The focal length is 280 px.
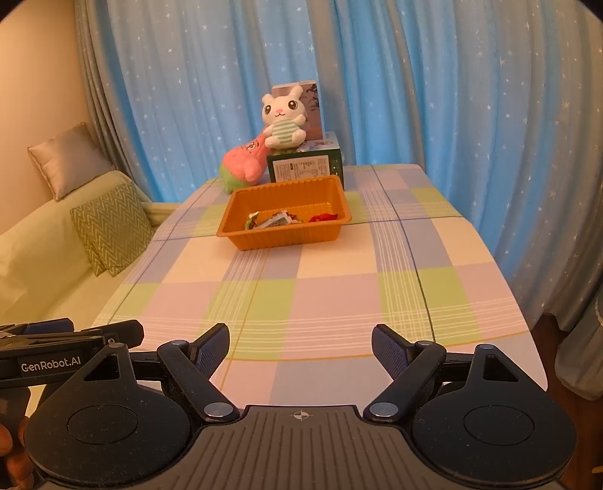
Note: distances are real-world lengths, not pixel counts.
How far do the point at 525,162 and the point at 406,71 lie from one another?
0.561 metres

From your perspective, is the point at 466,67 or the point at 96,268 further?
the point at 96,268

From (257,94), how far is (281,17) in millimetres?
347

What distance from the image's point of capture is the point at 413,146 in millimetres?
872

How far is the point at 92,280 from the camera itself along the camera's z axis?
116.7cm

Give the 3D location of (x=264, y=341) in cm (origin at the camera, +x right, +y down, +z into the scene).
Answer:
(-5.3, 11.9, 40.5)

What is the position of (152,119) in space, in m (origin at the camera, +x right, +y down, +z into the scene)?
(-0.791, -0.755, 1.223)

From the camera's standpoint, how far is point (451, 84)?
726mm

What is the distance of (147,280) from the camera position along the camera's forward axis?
56.6 cm

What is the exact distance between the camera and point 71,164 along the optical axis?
1.092m

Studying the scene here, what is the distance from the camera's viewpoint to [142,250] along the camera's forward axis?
4.376ft

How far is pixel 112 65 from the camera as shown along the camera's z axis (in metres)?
1.023

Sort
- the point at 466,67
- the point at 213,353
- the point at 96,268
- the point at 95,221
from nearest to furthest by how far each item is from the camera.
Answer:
1. the point at 213,353
2. the point at 466,67
3. the point at 95,221
4. the point at 96,268

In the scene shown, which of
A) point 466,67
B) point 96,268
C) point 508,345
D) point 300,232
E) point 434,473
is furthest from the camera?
point 96,268

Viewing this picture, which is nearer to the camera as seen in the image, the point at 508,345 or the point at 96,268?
the point at 508,345

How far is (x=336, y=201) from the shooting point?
0.641m

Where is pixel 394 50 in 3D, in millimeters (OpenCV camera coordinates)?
(309, -689, 700)

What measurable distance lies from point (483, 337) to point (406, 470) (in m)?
0.396

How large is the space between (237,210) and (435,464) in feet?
2.218

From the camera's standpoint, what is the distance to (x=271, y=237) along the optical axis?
568 millimetres

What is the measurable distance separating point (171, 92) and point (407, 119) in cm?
108.3

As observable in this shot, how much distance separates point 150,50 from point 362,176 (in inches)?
48.19

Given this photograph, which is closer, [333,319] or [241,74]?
[333,319]
